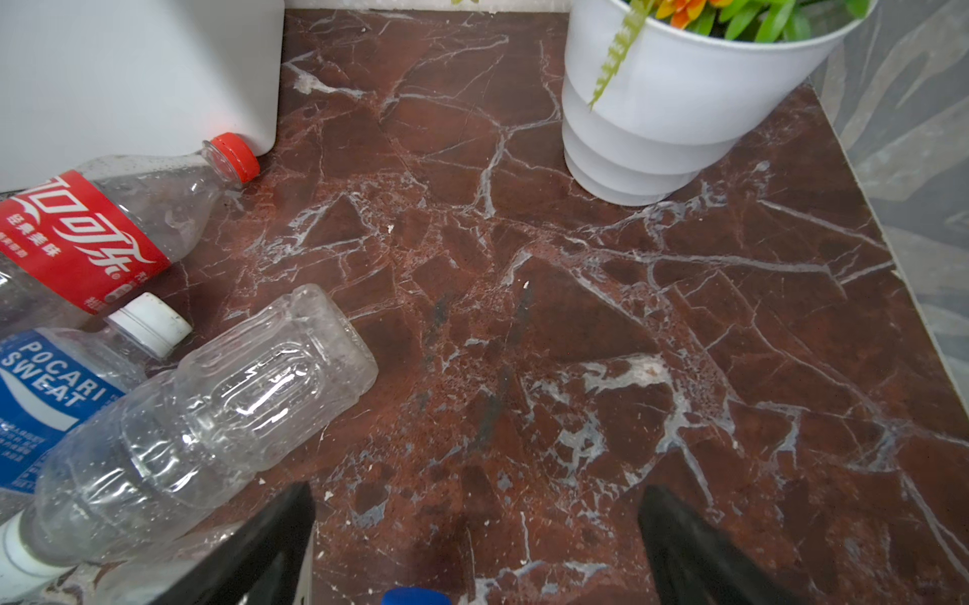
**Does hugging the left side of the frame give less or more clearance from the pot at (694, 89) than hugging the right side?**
more

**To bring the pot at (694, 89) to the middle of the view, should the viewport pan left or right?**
right

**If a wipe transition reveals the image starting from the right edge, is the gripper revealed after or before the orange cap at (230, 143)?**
before

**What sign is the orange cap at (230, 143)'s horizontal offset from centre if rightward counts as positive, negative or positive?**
negative

